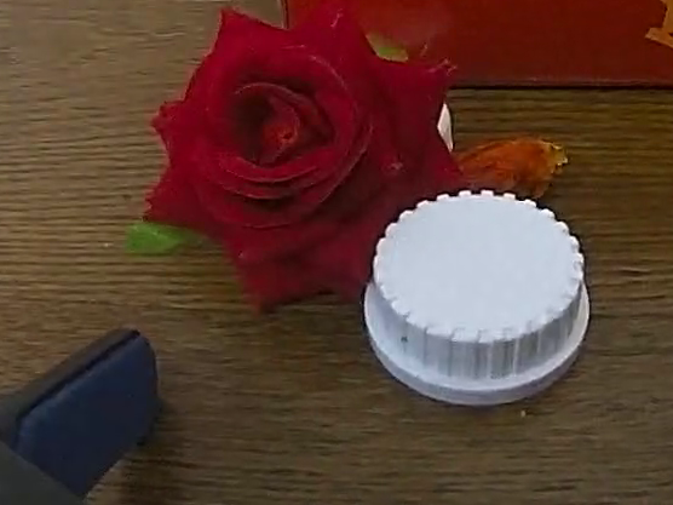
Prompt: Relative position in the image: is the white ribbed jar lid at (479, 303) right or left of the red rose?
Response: right

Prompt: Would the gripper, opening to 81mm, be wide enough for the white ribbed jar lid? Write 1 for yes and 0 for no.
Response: 1

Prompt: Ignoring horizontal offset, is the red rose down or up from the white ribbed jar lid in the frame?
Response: up

